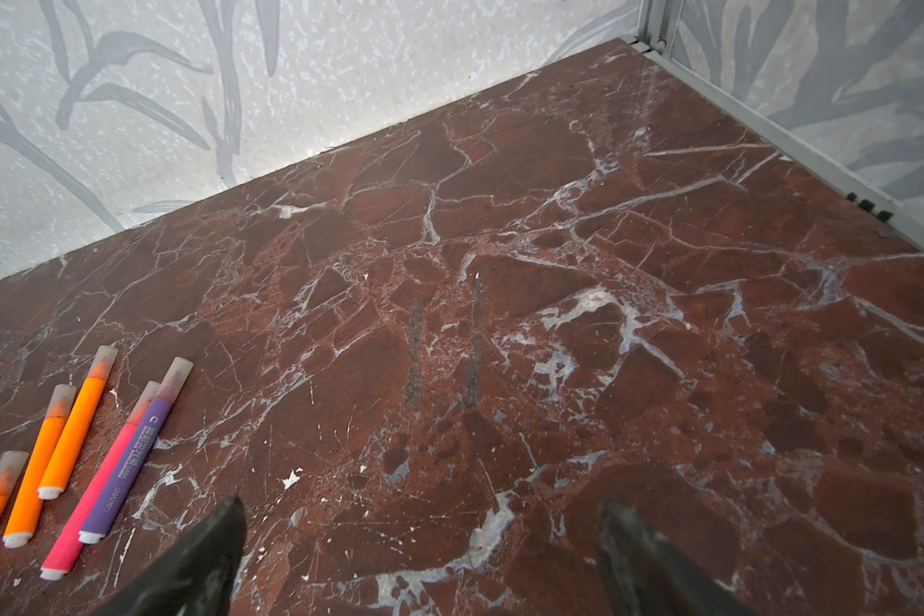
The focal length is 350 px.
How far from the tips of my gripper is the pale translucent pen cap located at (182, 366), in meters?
About 0.301 meters from the pale translucent pen cap located at (182, 366).
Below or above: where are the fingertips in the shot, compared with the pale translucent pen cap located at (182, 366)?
In the shot, the fingertips are below the pale translucent pen cap located at (182, 366).
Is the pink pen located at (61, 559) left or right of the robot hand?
Going by the photo, left.
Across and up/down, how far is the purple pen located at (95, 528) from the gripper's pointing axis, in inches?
The in-plane displacement from the gripper axis to the purple pen located at (95, 528) amounts to 8.8 inches to the left and 5.9 inches down.
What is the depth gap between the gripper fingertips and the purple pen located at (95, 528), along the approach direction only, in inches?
Approx. 3.8 inches.
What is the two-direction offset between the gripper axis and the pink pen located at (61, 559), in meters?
The alignment correction needed for the pink pen located at (61, 559) in gripper coordinates is 0.242 meters to the left and 0.161 meters down.
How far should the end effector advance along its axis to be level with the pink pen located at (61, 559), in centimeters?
Still 8.5 centimeters.
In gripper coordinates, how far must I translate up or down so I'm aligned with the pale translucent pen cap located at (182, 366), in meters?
The up/down offset of the pale translucent pen cap located at (182, 366) from the tool axis, in the gripper's frame, is 0.092 meters down.
